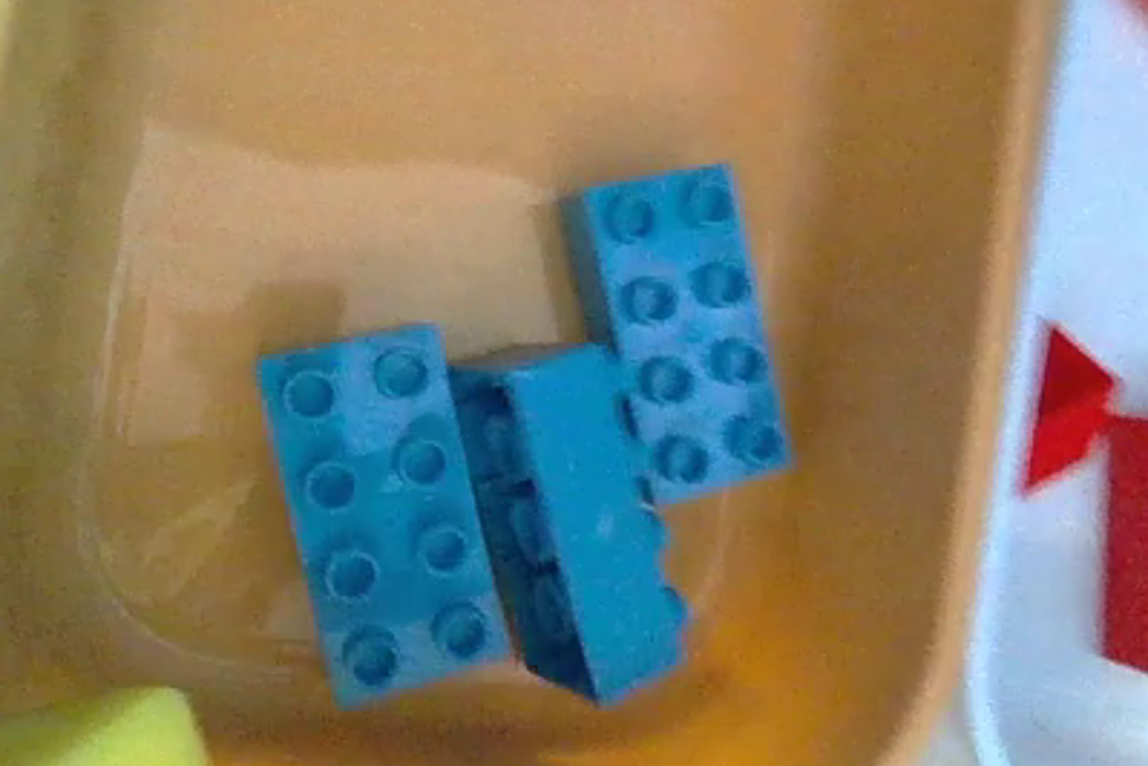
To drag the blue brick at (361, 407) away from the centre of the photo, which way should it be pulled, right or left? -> Left.
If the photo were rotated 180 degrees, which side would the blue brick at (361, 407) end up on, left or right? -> Right.
